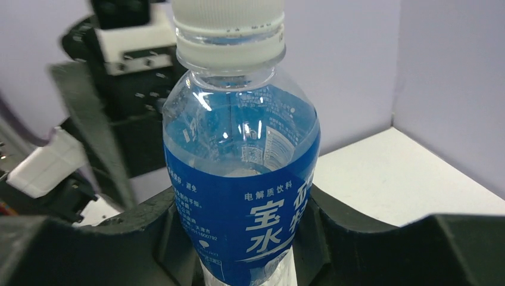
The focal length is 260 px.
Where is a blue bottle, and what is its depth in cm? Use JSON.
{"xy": [242, 133], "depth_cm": 7.8}
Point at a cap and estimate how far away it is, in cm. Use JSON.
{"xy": [230, 30], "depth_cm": 6.8}
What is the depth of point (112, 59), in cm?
19.9
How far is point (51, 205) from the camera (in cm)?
41.7
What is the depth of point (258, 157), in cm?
7.8
